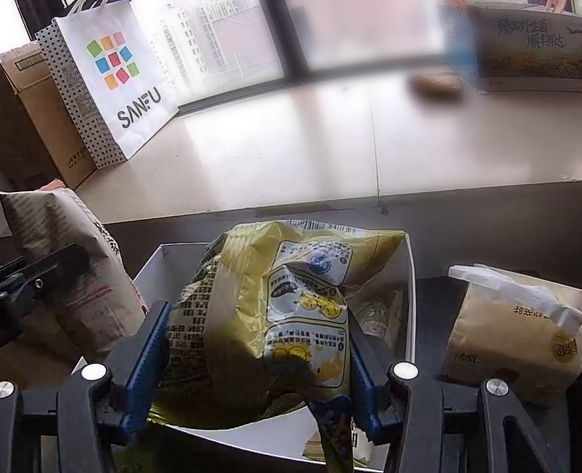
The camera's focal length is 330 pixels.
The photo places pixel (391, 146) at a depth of 40.6 cm.
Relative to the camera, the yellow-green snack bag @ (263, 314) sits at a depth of 9.4 cm.
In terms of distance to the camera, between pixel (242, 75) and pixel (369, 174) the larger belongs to pixel (242, 75).
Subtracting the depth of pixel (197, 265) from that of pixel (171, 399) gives -28.0 cm.
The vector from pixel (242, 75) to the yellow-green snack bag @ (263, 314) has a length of 89.0 cm.
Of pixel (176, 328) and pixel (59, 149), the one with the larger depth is pixel (59, 149).
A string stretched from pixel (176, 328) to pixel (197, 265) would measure 29.2 cm.
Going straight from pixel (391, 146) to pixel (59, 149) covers 69.7 cm.
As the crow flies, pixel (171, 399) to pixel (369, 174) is 32.3 cm.
